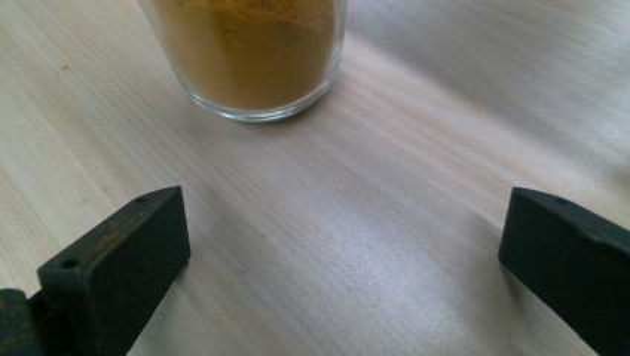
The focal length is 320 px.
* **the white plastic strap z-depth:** No white plastic strap in this image.
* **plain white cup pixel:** No plain white cup in this image.
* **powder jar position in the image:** (253, 51)
